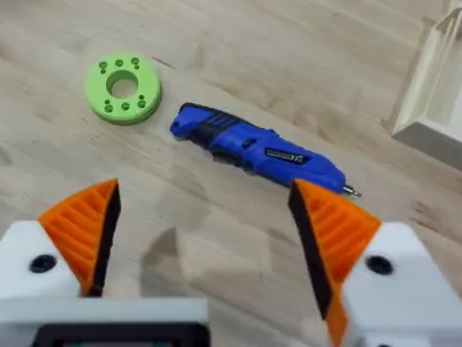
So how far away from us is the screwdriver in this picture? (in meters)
0.386

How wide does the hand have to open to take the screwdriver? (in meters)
0.051

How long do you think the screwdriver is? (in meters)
0.204

